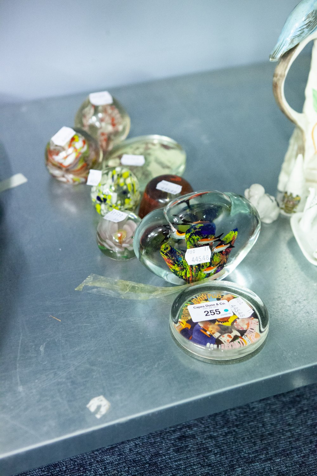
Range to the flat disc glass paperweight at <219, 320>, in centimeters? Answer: Along the camera's viewing axis, the flat disc glass paperweight at <219, 320> is 59.0 cm out.
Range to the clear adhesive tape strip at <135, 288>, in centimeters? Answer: Along the camera's viewing axis, the clear adhesive tape strip at <135, 288> is 63.5 cm out.
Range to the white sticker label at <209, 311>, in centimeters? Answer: Along the camera's viewing axis, the white sticker label at <209, 311> is 59.8 cm out.
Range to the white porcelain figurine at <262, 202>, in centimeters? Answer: Along the camera's viewing axis, the white porcelain figurine at <262, 202> is 68.8 cm out.
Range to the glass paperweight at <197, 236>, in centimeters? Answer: Along the camera's viewing axis, the glass paperweight at <197, 236> is 60.0 cm out.
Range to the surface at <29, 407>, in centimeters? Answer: Along the camera's viewing axis, the surface at <29, 407> is 54.3 cm out.
